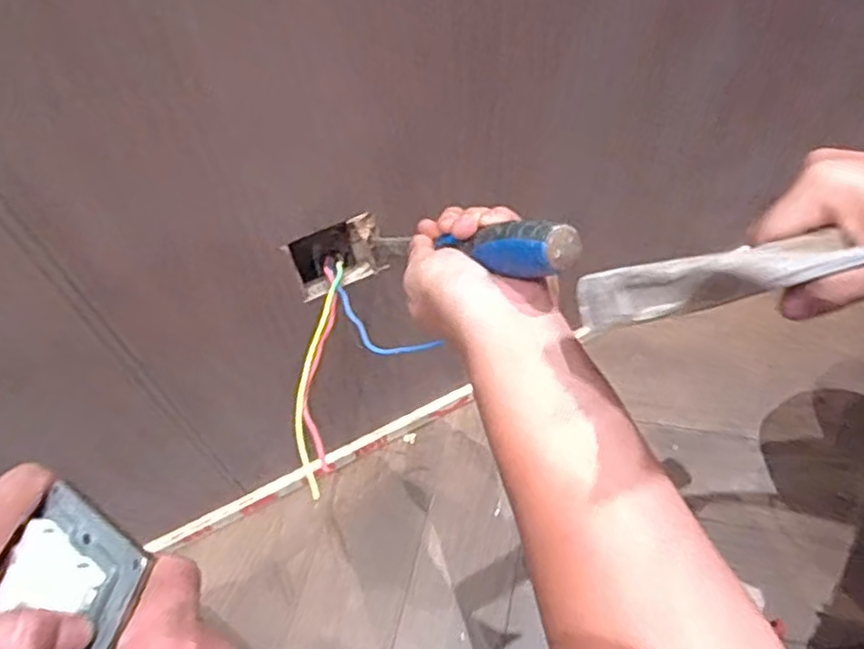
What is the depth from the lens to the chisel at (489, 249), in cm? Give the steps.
Edge pixels: (371, 241), (580, 253)
Real span across the view ≈ 13.8 cm
Apparent span = √((580 − 371)² + (253 − 241)²) = 209 px
Focal length ≈ 660 px
Depth = focal length × real span / apparent span = 660 × 13.8 / 209 = 43.6 cm
